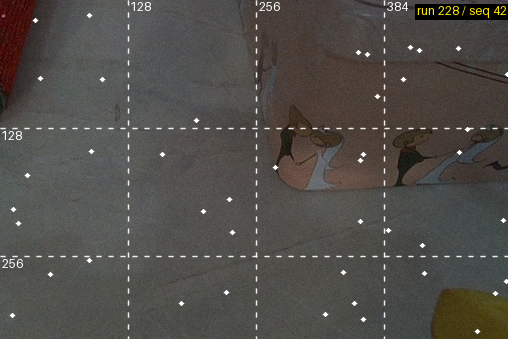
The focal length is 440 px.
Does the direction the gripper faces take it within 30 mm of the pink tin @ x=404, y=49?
Nope.

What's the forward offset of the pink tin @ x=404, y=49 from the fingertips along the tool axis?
49 mm.

